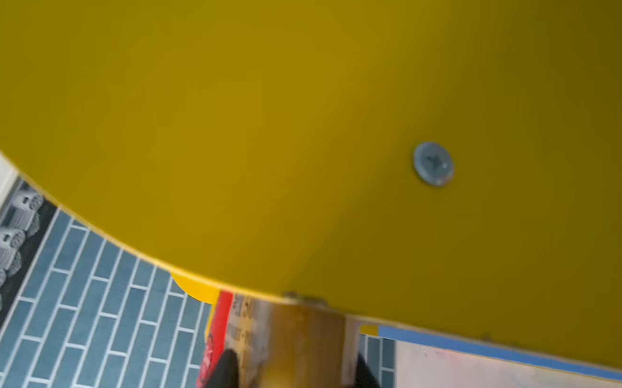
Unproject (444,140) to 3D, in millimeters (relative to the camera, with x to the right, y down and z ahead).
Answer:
(28, -11, 70)

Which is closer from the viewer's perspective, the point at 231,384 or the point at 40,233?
the point at 231,384

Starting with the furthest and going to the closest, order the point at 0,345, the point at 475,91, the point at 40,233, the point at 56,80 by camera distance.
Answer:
the point at 40,233 → the point at 0,345 → the point at 475,91 → the point at 56,80

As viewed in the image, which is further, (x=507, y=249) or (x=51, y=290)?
(x=51, y=290)

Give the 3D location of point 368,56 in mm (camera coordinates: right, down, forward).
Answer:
(12, -28, 70)

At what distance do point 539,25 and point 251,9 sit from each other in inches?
2.98

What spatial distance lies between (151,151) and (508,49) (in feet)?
0.282

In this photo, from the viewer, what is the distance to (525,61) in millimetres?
83

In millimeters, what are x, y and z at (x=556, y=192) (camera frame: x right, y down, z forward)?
(53, 0, 74)

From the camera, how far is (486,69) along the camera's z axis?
7.8cm

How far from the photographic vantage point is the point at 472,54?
0.078 m

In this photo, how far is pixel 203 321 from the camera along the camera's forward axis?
0.706 metres

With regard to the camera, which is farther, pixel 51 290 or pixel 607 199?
pixel 51 290

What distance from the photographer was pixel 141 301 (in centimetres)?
67.4

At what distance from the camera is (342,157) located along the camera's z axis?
6.1cm

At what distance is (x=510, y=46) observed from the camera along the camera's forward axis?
83mm

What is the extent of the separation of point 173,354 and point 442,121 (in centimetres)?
75.5

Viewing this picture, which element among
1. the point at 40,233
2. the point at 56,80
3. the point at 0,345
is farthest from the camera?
the point at 40,233

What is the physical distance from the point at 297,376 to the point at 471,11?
0.091 meters

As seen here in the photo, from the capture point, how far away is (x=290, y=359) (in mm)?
68

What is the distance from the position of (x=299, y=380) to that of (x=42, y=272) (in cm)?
80.1

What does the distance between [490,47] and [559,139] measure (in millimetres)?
26

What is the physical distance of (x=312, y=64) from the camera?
2.57 inches
